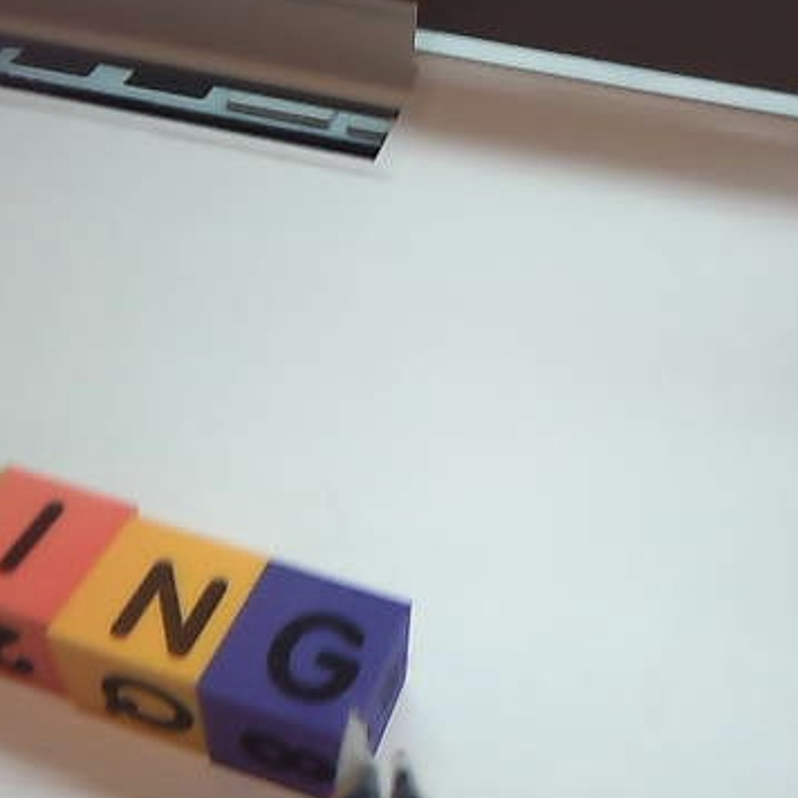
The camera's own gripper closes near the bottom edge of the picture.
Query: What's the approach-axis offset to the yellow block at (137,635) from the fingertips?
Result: Approximately 16.4 cm.
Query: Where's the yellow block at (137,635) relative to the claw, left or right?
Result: Left.
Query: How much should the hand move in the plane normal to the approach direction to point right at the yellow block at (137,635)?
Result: 9.8 cm left / 14.3 cm down.
